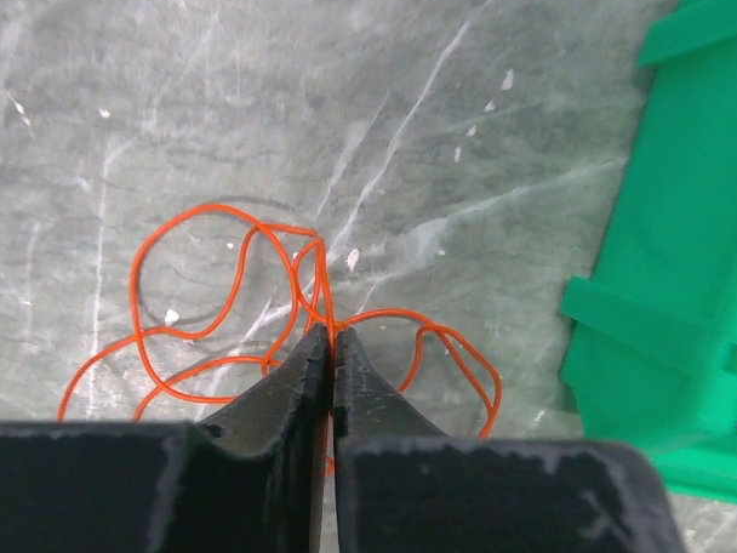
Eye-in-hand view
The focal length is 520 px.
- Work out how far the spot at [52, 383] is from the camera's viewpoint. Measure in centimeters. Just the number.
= 18.1
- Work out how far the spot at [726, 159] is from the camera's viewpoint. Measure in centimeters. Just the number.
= 13.9
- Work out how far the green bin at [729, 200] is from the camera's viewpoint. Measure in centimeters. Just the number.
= 13.5
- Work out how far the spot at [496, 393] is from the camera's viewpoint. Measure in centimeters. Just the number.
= 20.1
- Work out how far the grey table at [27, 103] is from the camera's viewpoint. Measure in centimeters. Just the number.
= 16.7
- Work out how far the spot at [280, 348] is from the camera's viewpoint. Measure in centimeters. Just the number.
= 18.9
